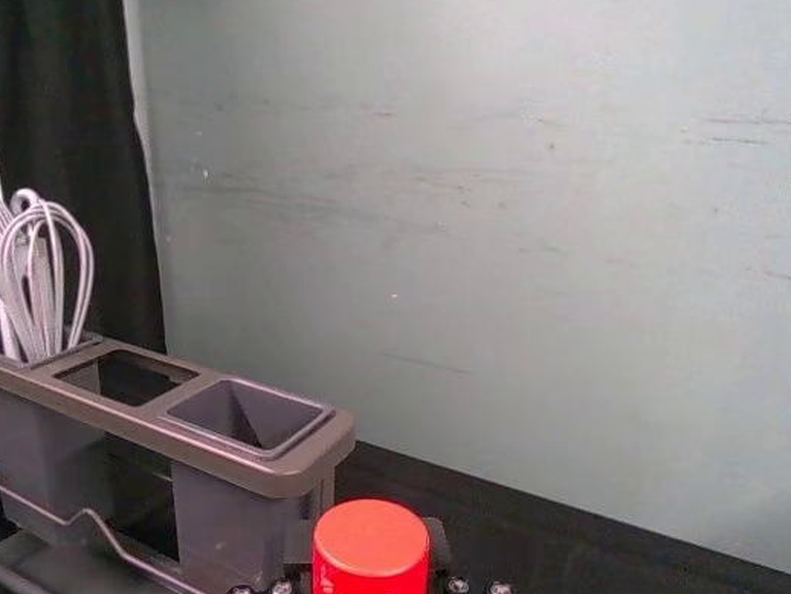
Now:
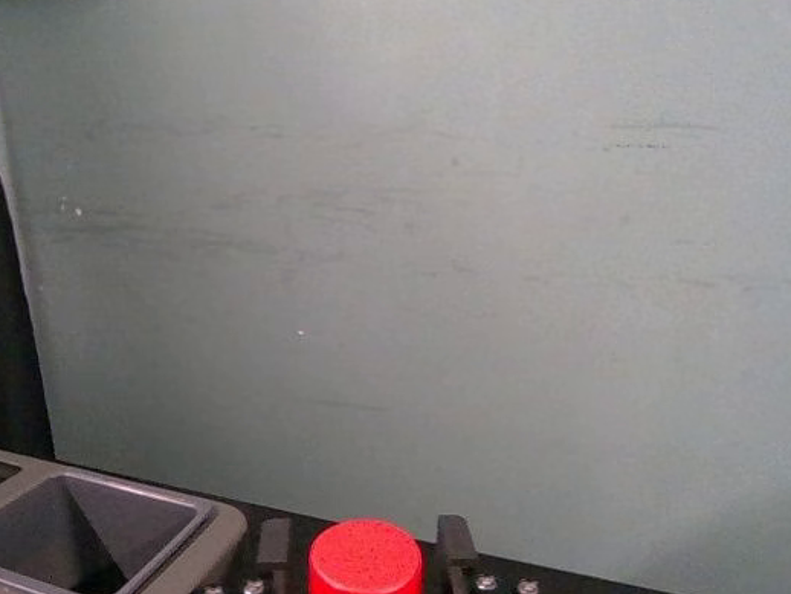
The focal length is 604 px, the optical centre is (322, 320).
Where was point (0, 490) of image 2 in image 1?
[192, 384]
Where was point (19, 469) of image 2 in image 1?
[198, 373]
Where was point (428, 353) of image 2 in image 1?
[510, 323]
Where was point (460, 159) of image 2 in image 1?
[557, 145]
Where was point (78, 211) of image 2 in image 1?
[205, 173]
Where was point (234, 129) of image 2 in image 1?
[348, 106]
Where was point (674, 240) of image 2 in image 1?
[763, 234]
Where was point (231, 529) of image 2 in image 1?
[345, 423]
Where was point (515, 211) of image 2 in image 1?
[606, 197]
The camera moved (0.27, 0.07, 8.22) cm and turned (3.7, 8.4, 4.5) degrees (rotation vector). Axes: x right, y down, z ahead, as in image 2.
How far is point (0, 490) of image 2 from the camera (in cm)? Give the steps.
Match in image 1: (192, 384)
Lens distortion: small
Without the rotation = (192, 384) rotated by (-3.7, -8.4, -4.5) degrees = (101, 442)
Disparity in x = 101 − 0 = 101 px
Pixels from centre = 101 − 322 = -221 px
Depth = (focal length × move right − pixels from centre × move ahead) / disparity = (604 × 0.27 − (-221) × 8.22) / 101 = (163.08 − (-1816.62)) / 101 = 1979.7 / 101 = 19.6 cm
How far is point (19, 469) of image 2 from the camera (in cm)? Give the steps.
Match in image 1: (198, 373)
Lens distortion: small
Without the rotation = (198, 373) rotated by (-3.7, -8.4, -4.5) degrees = (107, 429)
Disparity in x = 107 − 19 = 88 px
Pixels from centre = 107 − 322 = -215 px
Depth = (focal length × move right − pixels from centre × move ahead) / disparity = (604 × 0.27 − (-215) × 8.22) / 88 = (163.08 − (-1767.3)) / 88 = 1930.38 / 88 = 21.9 cm
